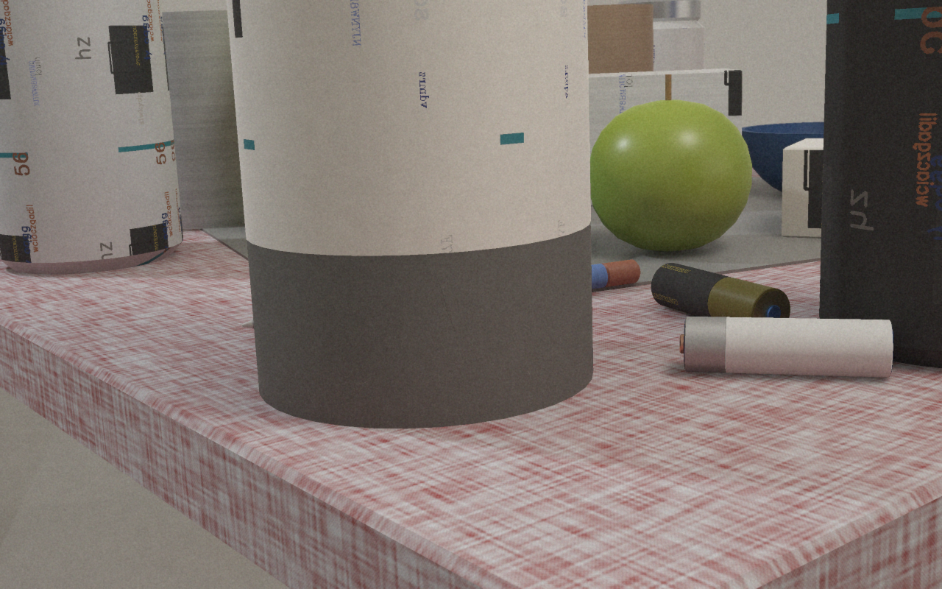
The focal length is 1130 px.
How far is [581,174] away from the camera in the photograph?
0.887ft

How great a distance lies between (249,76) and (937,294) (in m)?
0.174

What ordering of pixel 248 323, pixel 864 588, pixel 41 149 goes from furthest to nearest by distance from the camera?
1. pixel 41 149
2. pixel 248 323
3. pixel 864 588

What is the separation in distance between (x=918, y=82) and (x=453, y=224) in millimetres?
119

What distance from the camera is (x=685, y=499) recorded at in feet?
0.689

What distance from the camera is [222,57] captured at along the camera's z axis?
561 millimetres

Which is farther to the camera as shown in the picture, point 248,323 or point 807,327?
point 248,323

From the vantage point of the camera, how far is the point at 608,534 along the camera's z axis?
7.73 inches

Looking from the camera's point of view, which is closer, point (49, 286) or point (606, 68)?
point (49, 286)

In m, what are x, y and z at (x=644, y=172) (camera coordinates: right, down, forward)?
(0.065, -0.046, 0.425)

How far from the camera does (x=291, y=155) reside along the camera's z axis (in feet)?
0.825

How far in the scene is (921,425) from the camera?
24.5 centimetres

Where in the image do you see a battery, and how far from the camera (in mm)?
(788, 346), 278 mm

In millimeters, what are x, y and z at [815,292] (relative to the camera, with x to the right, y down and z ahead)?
(115, -1, 377)

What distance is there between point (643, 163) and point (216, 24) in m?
0.246

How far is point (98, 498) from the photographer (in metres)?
2.264

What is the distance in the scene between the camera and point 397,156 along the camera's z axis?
24.3cm

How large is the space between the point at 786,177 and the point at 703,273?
14.8 centimetres
